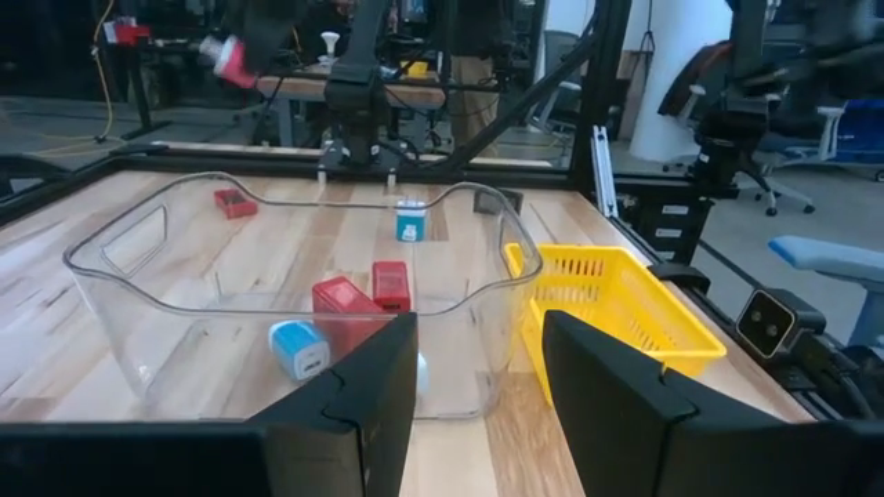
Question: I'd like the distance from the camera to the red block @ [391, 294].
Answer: 33.1 cm

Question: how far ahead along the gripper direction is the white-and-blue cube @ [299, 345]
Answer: 11.7 cm

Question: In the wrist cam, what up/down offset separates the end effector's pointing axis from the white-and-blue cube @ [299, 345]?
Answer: down by 7.6 cm

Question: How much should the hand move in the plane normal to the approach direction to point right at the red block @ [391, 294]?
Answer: left by 5.0 cm; down by 8.6 cm

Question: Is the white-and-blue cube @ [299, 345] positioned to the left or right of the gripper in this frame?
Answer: left

